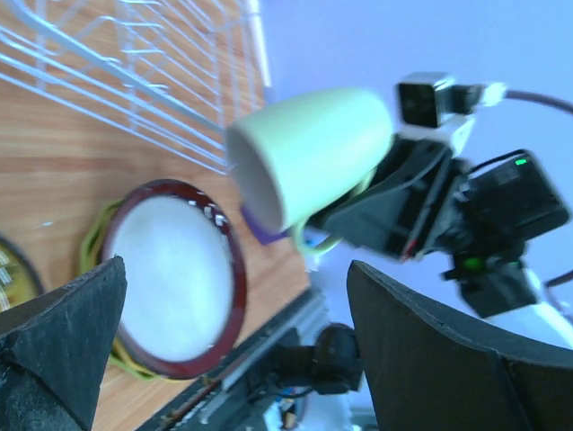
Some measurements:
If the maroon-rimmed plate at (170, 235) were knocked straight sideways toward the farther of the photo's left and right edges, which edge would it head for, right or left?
right

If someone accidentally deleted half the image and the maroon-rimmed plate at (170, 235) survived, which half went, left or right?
right

